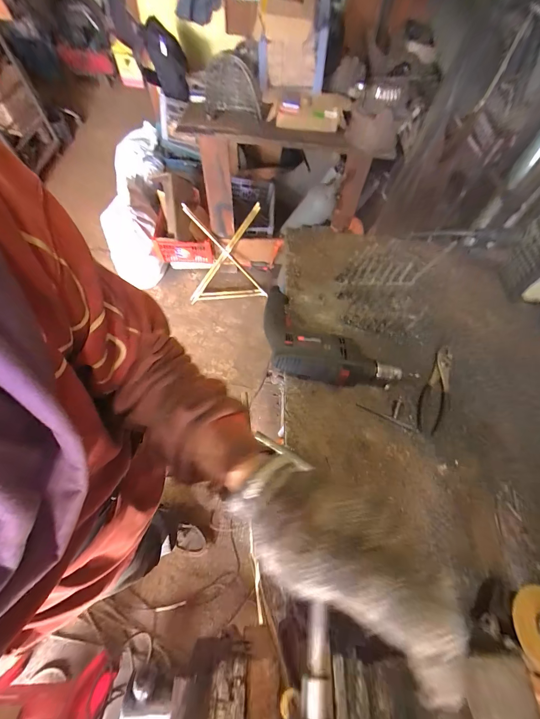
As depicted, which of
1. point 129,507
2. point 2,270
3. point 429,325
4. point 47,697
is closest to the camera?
point 2,270

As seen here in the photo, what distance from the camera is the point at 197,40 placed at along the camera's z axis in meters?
1.18

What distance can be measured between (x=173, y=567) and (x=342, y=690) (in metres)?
1.13

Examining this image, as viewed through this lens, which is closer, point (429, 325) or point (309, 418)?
point (309, 418)

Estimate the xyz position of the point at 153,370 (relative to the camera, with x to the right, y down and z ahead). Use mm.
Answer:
(-122, 11, 281)

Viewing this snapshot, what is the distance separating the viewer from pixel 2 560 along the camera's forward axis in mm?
160

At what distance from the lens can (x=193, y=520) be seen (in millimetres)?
1107

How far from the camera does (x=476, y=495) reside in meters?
0.46

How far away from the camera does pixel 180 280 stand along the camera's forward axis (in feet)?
5.08

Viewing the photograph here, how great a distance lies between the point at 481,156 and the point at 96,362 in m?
1.33

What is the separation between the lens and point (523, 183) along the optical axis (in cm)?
89.0

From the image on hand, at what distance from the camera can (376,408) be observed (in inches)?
19.96

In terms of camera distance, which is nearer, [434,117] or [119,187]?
[434,117]

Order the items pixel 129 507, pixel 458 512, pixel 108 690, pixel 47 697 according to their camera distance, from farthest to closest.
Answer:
pixel 108 690 > pixel 47 697 > pixel 458 512 > pixel 129 507

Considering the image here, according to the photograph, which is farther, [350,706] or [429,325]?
[429,325]

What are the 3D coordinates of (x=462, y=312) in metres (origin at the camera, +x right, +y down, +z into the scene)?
(0.441, -0.108, 0.619)

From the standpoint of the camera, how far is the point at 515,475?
47.5 cm

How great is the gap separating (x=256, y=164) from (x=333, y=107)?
0.88 meters

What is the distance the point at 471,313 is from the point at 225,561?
1199mm

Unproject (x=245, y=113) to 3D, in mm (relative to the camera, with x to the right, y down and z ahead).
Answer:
(-102, -1013, 1110)

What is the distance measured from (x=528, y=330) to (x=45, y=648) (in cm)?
171.6

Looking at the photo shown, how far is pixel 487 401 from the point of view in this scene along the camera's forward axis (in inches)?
21.05

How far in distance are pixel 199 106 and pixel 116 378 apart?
4.688 ft
